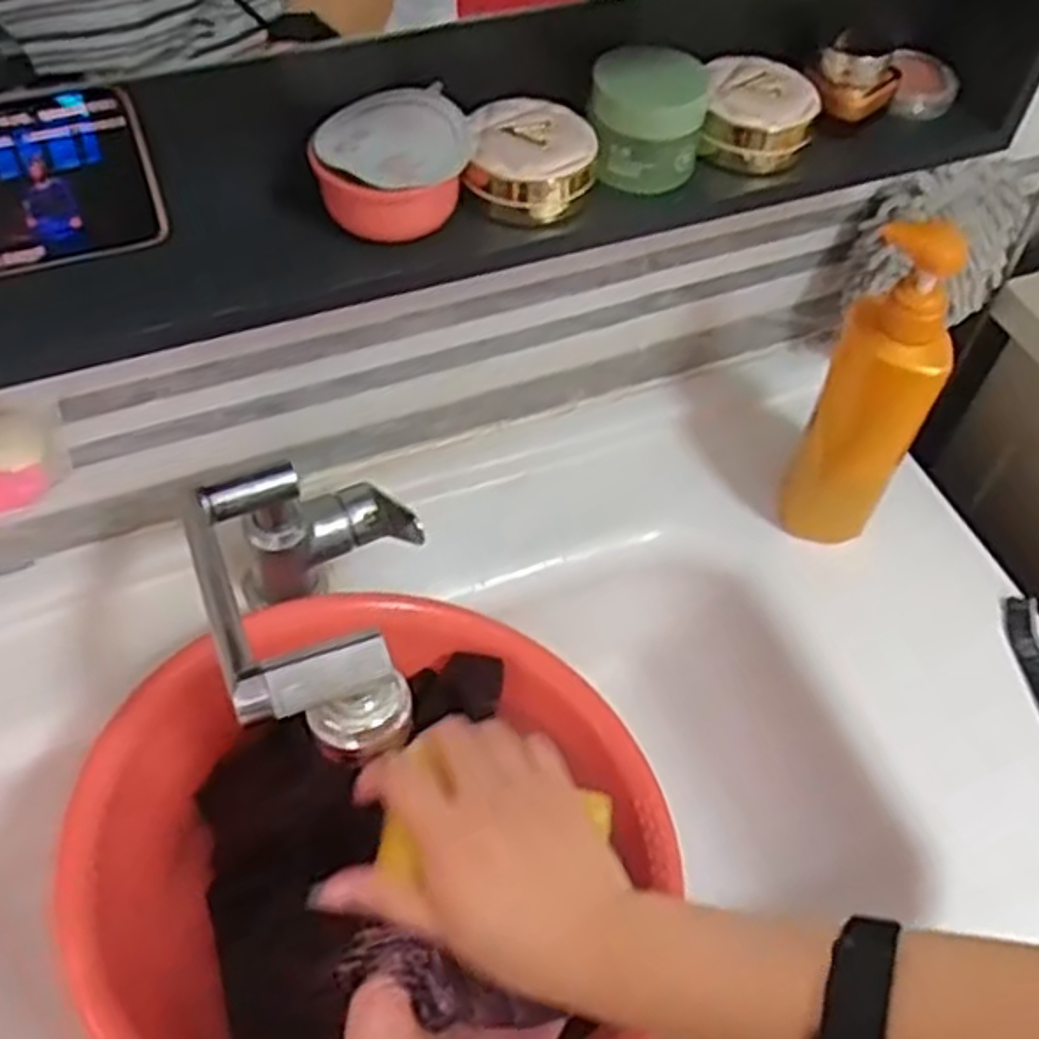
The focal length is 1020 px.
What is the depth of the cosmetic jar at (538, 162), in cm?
55.5
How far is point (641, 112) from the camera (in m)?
0.53
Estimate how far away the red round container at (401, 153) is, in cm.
52.6
